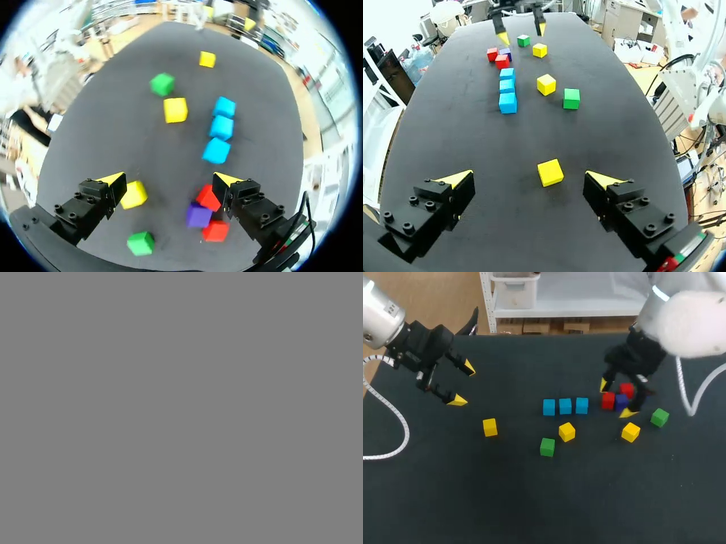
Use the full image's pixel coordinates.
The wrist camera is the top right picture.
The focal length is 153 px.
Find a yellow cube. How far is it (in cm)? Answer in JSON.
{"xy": [550, 174], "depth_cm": 20.4}
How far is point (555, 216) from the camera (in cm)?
19.0
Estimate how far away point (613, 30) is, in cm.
157.1
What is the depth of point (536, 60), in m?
0.415
